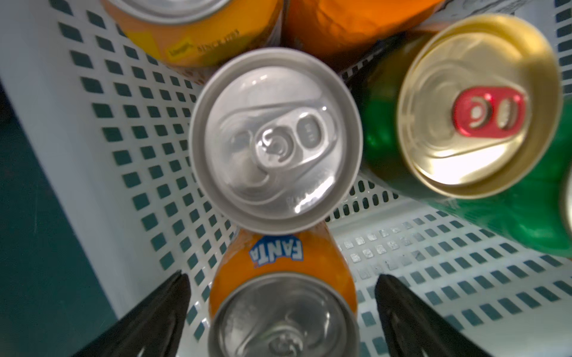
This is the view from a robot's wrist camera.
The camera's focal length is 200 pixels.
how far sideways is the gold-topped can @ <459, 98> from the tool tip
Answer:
right by 56 millimetres
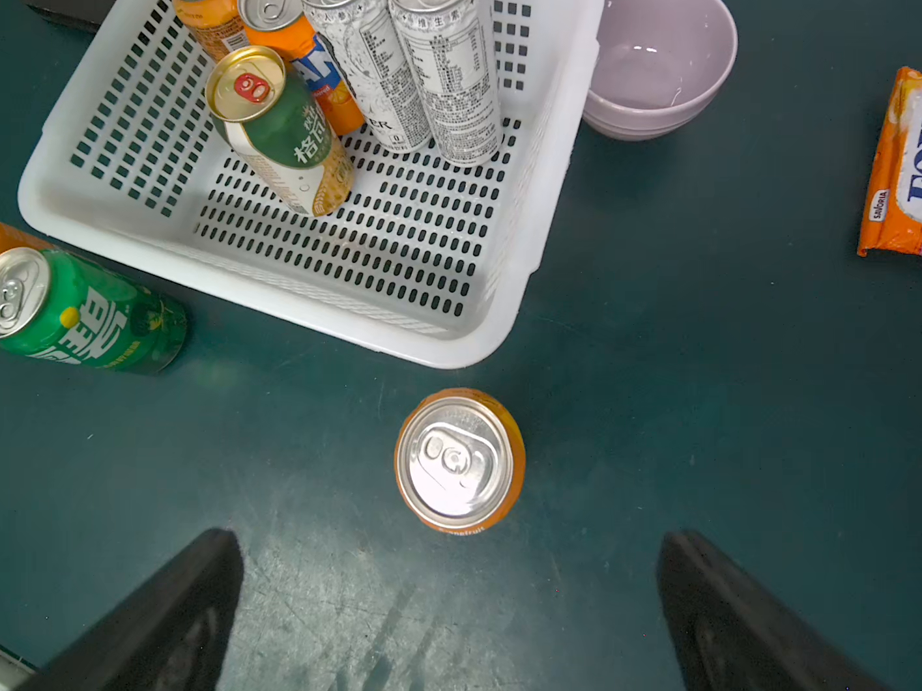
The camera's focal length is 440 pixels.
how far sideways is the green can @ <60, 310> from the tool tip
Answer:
left by 237 millimetres
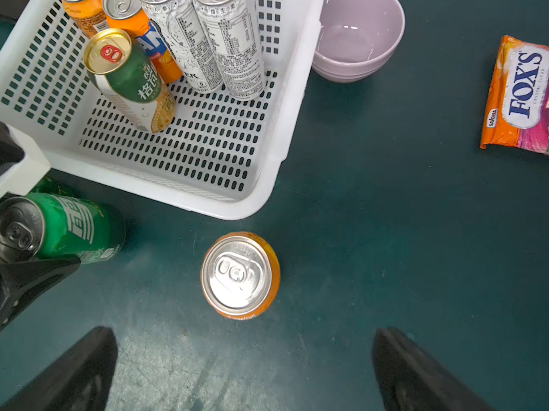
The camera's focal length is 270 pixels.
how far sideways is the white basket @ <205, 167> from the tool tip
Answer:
left by 46 millimetres
